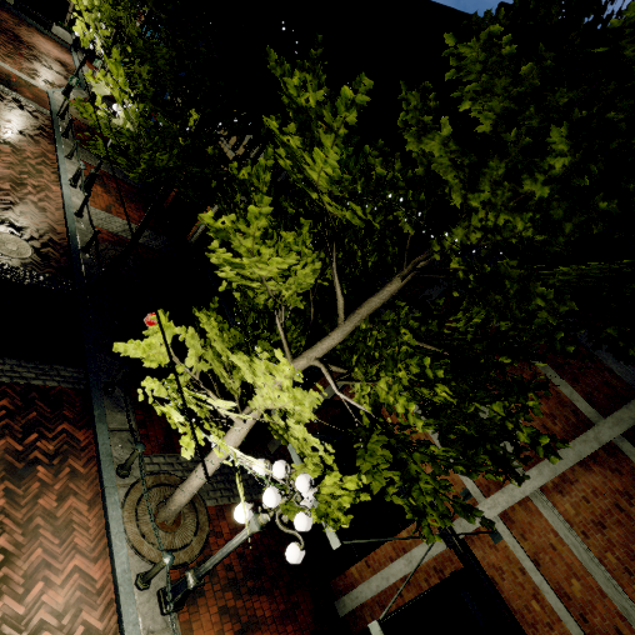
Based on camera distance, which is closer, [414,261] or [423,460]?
[423,460]

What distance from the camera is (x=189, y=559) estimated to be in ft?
24.3

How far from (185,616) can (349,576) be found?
386 centimetres

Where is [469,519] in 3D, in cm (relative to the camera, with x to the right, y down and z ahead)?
(140, 186, 378)

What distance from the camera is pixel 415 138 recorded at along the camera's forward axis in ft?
12.4

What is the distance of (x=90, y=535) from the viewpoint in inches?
264

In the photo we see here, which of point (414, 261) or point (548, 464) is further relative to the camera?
point (548, 464)

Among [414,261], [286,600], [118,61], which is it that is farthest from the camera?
[118,61]

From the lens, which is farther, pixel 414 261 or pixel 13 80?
pixel 13 80

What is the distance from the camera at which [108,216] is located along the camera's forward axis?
1432 cm

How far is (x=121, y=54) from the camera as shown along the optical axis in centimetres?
1790

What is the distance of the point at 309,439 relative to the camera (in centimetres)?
545

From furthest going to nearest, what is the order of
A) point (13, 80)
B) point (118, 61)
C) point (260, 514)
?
point (13, 80)
point (118, 61)
point (260, 514)

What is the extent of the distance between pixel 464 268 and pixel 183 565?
7065 millimetres

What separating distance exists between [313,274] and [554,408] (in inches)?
204

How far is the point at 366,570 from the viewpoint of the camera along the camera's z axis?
8.88 metres

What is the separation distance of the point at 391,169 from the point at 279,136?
3.08ft

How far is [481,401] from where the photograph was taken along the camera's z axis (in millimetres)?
4439

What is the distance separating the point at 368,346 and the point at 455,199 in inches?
73.3

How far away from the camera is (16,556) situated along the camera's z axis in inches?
229

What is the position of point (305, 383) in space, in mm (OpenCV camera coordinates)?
(-345, 1875, 11497)

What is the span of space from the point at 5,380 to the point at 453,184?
28.2 ft

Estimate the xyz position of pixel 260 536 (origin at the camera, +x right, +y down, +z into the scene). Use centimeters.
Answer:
(-127, 487, 892)
